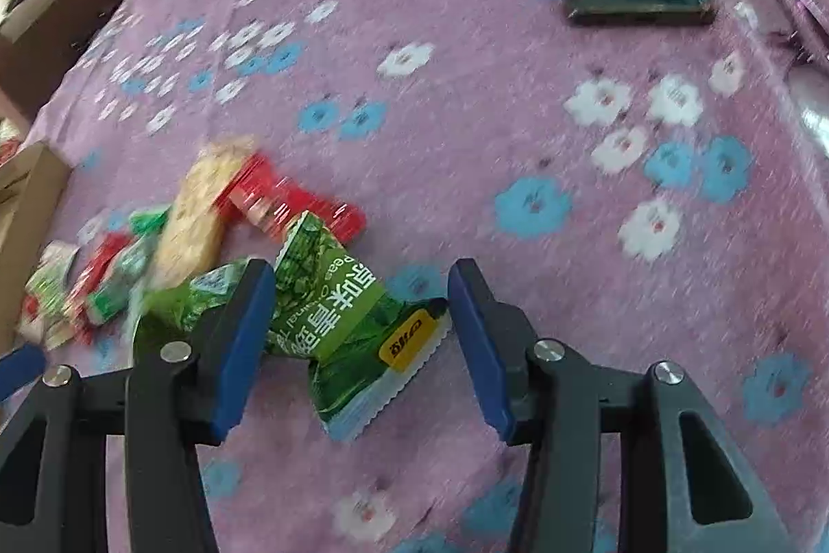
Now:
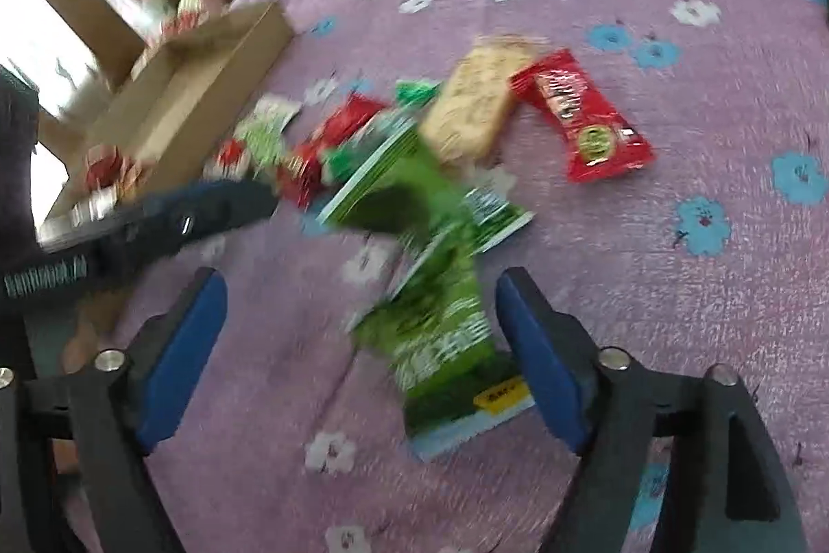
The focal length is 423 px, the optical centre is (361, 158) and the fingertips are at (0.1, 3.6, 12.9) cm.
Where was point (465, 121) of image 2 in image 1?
[187, 244]
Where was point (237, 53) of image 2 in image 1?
[21, 202]
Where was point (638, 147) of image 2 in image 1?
[345, 229]
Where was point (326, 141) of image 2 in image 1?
[89, 285]
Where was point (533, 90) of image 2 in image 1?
[239, 198]
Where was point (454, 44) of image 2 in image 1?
[185, 159]
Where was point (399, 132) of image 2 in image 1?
[139, 265]
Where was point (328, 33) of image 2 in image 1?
[94, 165]
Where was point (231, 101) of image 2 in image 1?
[26, 252]
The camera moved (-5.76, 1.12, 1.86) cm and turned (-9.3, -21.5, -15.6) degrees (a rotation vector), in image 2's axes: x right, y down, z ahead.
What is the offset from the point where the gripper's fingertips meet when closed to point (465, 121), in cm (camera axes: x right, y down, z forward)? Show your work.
Same point in image 1: (187, 244)
Lens distortion: too large to triangulate
Depth by eye ≈ 18.0 cm
Right of the camera = (x − centre x) × depth / focal length = (465 − 361) × 18.0 / 423 = 4.4 cm
Down from the camera = (y − centre y) × depth / focal length = (121 − 158) × 18.0 / 423 = -1.6 cm
From the fingertips = (right, down, depth) − fingertips = (4.4, -1.6, 18.0) − (0.1, 3.6, 12.9) = (4.3, -5.2, 5.1) cm
If I closed now, would that point be between the fingertips? no
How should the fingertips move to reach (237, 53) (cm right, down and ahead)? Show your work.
Same point in image 1: (21, 202)
Lens distortion: too large to triangulate
Depth by eye ≈ 31.5 cm
Right of the camera ≈ -9.8 cm
Down from the camera ≈ -8.3 cm
From the fingertips = (right, down, depth) − fingertips = (-9.8, -8.3, 31.5) − (0.1, 3.6, 12.9) = (-9.9, -11.9, 18.6) cm
If I closed now, would that point be between the fingertips? no
